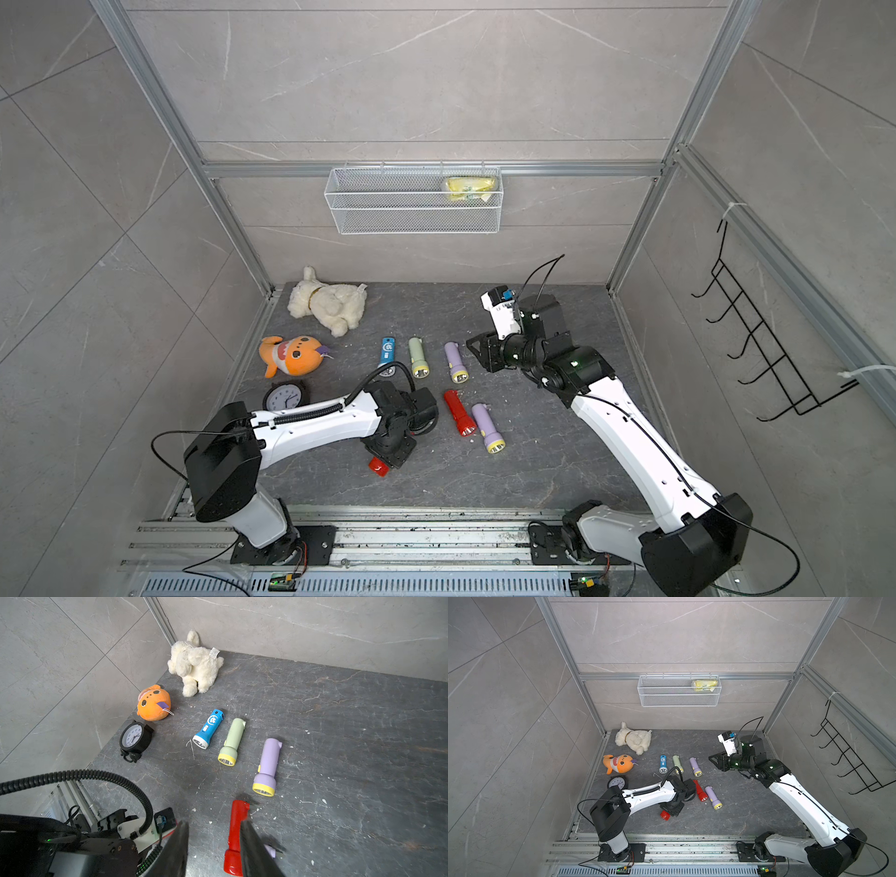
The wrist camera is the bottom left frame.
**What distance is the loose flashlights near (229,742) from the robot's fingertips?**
approx 31.3 cm

